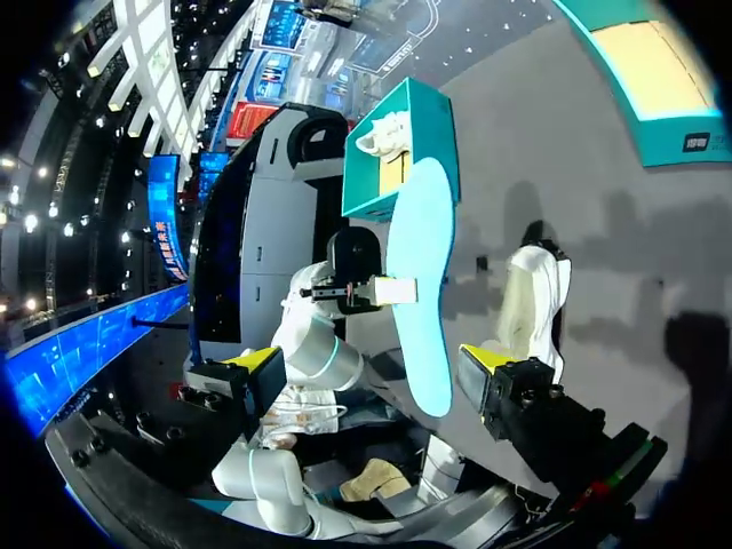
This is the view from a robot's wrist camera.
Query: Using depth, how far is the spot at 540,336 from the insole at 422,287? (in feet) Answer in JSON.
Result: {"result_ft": 0.6}
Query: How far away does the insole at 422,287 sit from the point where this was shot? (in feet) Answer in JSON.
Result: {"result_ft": 0.7}
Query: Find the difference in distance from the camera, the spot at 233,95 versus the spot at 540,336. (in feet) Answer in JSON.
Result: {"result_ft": 14.5}
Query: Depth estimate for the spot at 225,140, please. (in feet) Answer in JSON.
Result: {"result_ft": 15.9}
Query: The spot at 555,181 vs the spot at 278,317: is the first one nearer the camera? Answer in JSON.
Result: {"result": true}
